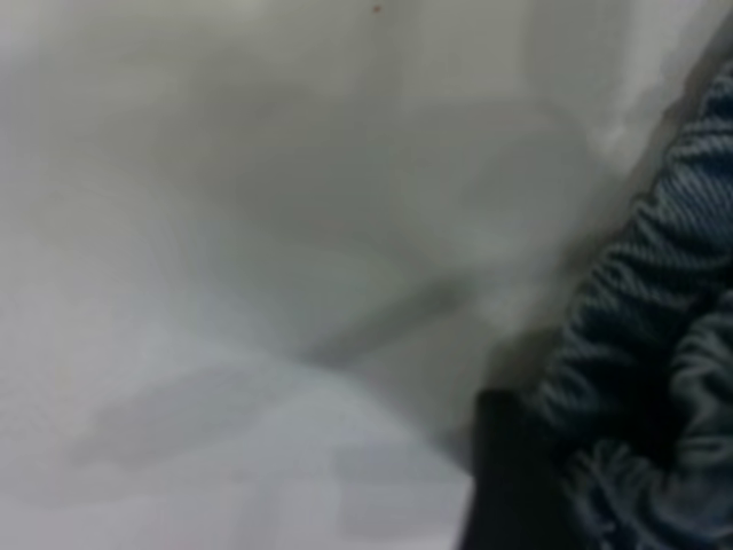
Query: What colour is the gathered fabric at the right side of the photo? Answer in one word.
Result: Blue
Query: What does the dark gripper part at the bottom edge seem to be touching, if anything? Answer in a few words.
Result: The gathered, denim-like fabric
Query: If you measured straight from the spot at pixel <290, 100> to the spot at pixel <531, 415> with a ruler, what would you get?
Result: about 6.7 cm
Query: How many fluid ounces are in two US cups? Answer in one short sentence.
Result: Two US cups hold 16 US fluid ounces.
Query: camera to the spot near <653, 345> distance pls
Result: about 12.6 cm
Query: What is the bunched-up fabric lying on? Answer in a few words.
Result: A pale, plain surface
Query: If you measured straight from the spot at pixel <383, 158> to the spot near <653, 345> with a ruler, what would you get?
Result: about 5.8 cm
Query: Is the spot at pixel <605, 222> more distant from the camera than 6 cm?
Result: yes
